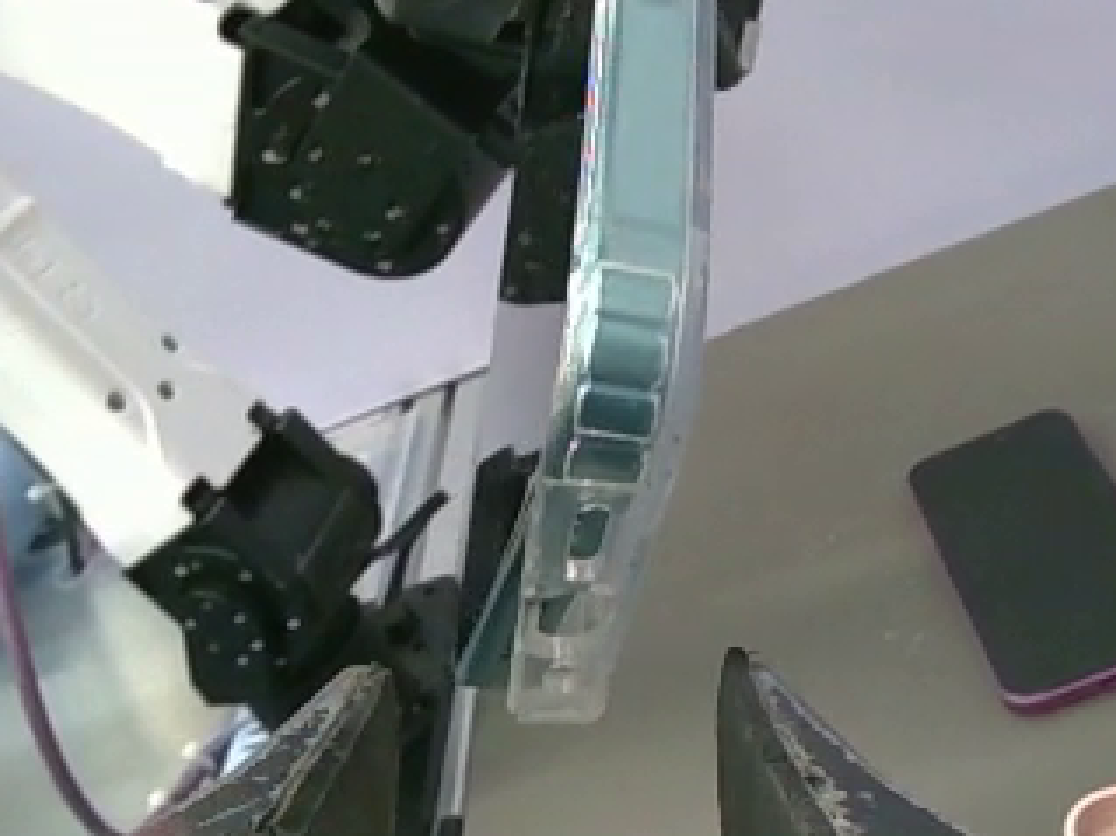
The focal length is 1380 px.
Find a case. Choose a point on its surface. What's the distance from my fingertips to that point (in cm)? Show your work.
Where the fingertips would meet: pixel (559, 694), depth ~ 14.9 cm
Case: pixel (603, 606), depth ~ 13.1 cm
Forward = object depth - fingertip depth = 13.1 - 14.9 = -1.8 cm
Right of the fingertips ~ 0.5 cm
Down from the fingertips ~ -1.1 cm
Total distance = sqrt(forward**2 + right**2 + down**2) = sqrt((-1.8)**2 + 0.5**2 + (-1.1)**2) = 2.2 cm
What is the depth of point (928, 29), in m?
0.703
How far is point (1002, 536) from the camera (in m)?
0.517
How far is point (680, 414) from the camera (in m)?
0.111
